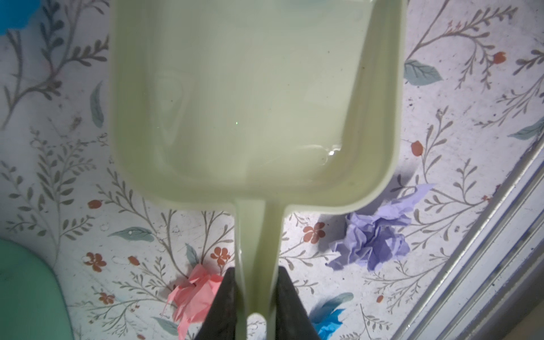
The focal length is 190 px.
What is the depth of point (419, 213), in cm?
14.4
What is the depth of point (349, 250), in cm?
12.3
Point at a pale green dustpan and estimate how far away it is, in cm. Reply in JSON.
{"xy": [255, 110], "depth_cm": 10.3}
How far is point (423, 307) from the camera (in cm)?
17.7
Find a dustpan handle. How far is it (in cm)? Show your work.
Location: (254, 262)
Opposite edges: (236, 269), (277, 269)
Size in the image = 277 - 236 = 41 px
True size ≈ 1.7 cm
Depth = focal length × true size / size in the image = 190 × 1.7 / 41 = 7.9 cm
